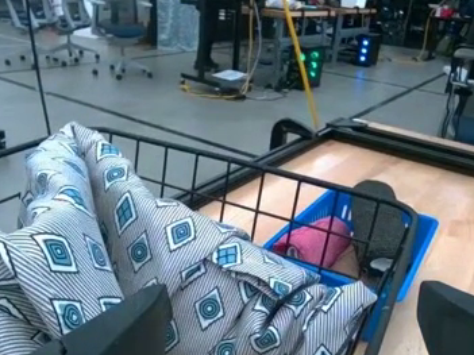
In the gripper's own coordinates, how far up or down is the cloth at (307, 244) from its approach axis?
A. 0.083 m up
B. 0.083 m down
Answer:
B.
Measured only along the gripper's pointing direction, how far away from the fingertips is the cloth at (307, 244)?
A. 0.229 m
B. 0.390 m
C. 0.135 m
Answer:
A.
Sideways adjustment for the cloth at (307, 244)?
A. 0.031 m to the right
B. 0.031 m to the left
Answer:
A.
